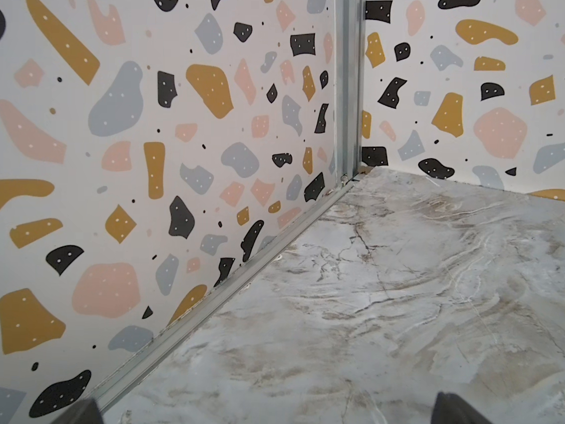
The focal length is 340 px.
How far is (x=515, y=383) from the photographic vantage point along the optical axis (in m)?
0.224

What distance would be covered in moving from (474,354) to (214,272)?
268 mm

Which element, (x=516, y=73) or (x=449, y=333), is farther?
(x=516, y=73)

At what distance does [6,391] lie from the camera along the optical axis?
0.242 meters

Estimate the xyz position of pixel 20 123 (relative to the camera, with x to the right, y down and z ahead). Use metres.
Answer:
(-0.179, -0.056, 0.224)

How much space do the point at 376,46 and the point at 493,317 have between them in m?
0.371

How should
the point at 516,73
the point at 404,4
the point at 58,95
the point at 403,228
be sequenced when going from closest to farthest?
the point at 58,95 < the point at 403,228 < the point at 516,73 < the point at 404,4

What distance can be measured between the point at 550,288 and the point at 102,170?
38.7 centimetres

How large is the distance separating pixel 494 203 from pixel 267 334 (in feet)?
1.030

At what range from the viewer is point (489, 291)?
29.3 centimetres

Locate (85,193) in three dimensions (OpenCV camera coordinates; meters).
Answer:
(-0.159, -0.013, 0.264)

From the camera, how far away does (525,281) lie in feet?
0.984

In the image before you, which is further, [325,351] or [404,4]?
[404,4]

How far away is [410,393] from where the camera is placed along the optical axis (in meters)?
0.223

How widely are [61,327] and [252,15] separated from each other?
33.7 cm

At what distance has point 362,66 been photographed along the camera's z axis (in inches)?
20.11

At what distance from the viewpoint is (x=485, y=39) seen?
16.42 inches

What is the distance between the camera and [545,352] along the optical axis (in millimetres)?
241

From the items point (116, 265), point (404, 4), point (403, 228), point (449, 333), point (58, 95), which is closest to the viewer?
point (58, 95)

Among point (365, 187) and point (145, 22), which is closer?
point (145, 22)

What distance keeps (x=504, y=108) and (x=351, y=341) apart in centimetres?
35.1

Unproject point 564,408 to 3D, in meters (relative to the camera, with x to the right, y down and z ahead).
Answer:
(0.172, 0.113, 0.208)

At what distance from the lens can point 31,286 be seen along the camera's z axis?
0.244m
